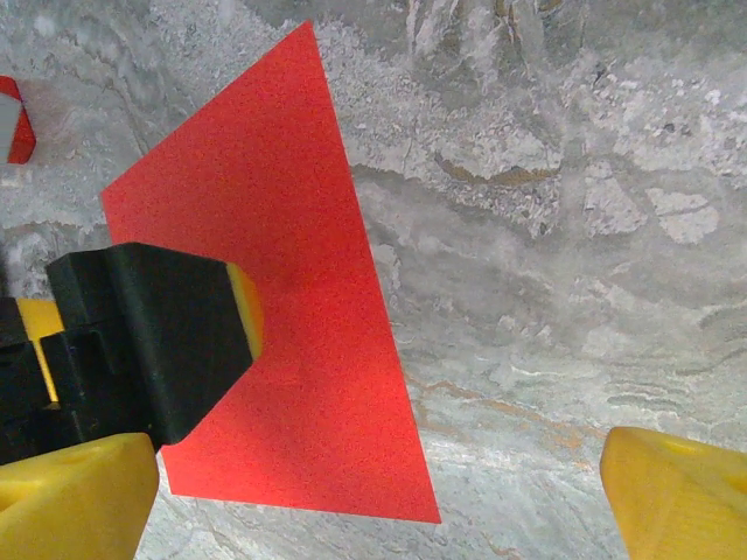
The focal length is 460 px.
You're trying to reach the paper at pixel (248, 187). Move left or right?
Left
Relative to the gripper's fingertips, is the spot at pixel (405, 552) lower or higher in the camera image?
Lower
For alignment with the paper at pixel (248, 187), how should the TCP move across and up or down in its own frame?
58 mm left, then 22 mm up
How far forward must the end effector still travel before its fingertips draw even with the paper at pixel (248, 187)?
136 mm
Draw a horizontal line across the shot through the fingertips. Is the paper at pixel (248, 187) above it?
Yes
